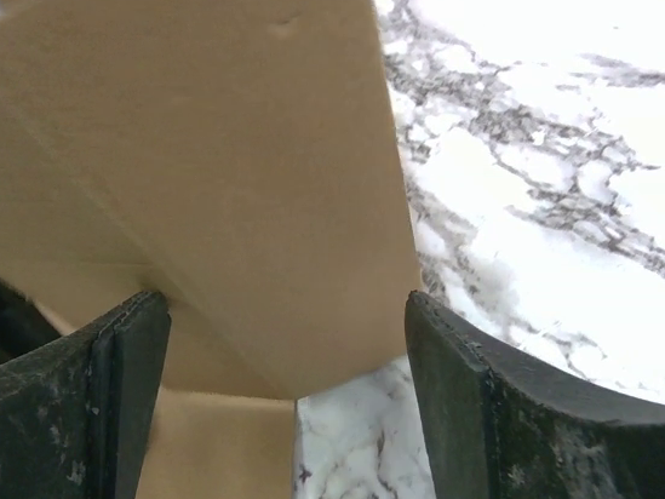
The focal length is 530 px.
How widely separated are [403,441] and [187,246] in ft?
0.427

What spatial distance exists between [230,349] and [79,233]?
2.96 inches

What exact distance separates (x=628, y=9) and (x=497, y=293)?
19.1 centimetres

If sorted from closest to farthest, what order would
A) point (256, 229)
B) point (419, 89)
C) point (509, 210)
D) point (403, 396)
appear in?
point (256, 229), point (403, 396), point (509, 210), point (419, 89)

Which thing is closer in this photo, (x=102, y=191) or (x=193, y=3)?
(x=193, y=3)

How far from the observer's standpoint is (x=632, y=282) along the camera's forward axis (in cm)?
22.2

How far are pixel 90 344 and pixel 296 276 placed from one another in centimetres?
6.7

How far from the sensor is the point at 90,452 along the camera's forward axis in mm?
95

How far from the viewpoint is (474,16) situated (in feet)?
1.068

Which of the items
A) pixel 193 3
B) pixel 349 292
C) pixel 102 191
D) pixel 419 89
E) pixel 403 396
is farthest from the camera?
pixel 419 89

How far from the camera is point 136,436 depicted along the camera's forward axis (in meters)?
0.121

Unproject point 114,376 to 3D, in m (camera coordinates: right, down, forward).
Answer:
(-0.045, 0.026, 0.107)

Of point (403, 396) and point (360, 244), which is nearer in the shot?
point (360, 244)

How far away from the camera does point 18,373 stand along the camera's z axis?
0.279 ft

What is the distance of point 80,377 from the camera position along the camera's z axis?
0.091m

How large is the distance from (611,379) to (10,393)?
0.668ft

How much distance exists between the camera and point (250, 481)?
218 mm

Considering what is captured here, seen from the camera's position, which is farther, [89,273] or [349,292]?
[349,292]

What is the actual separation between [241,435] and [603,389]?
0.177m

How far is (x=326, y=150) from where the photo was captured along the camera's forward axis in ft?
0.389

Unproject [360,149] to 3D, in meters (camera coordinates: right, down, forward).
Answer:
(0.006, -0.023, 0.122)

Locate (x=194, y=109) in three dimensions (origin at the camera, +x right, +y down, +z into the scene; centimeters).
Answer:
(-2.7, -2.7, 9.9)

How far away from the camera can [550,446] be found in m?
0.064
